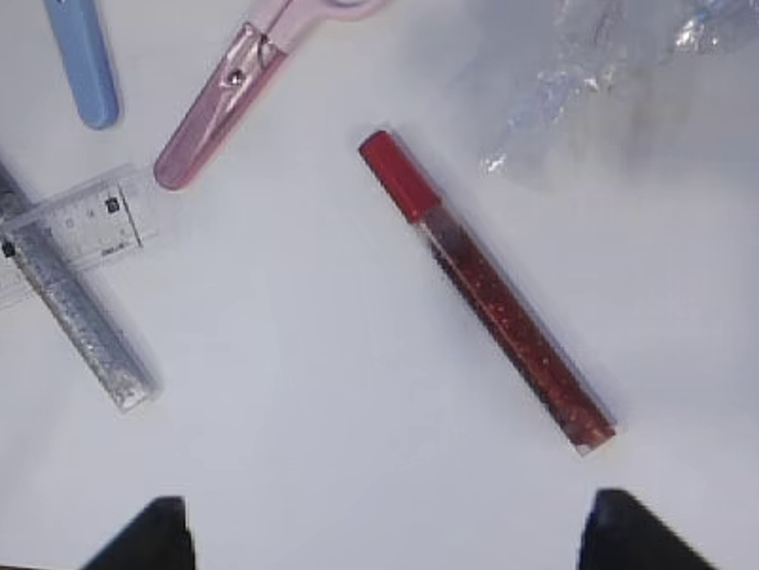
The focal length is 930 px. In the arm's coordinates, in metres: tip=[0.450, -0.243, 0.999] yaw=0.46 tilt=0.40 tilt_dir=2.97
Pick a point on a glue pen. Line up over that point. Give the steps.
Glue pen: at (483, 290)
Spot straight below the gripper: (568, 284)
Gap right in the picture ≈ -0.026 m
Gap up in the picture ≈ -0.001 m
Picture right, in the arm's axes = (cos(yaw), sin(yaw)) = (cos(0.46), sin(0.46)) = (0.896, 0.444)
Picture up, in the arm's axes = (-sin(yaw), cos(yaw)) = (-0.444, 0.896)
Move = gap right × picture right + gap up × picture up = -0.026 × (0.896, 0.444) + (-0.001) × (-0.444, 0.896) = (-0.023, -0.012) m
Goal = tip + move = (0.450, -0.243) + (-0.023, -0.012) = (0.427, -0.255) m
Length of the move = √((-0.023)² + (-0.012)²) = 0.026 m
Lined up before the move (within 0.02 m)? 0.026 ≥ 0.02, so no
